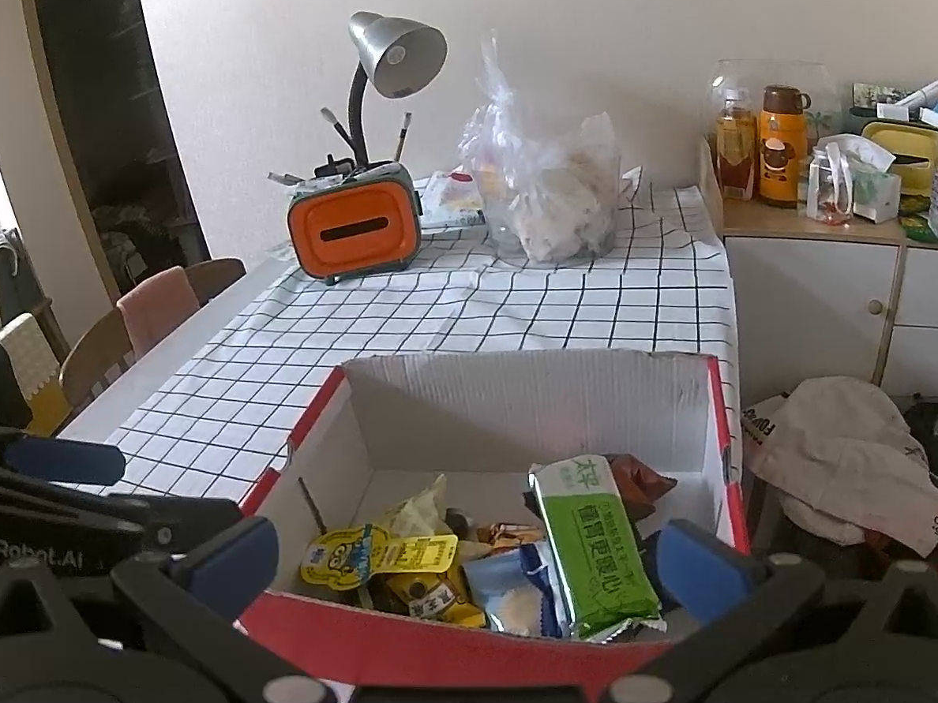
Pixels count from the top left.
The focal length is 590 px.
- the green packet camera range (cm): 27.7
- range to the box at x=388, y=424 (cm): 46.7
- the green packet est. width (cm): 4.3
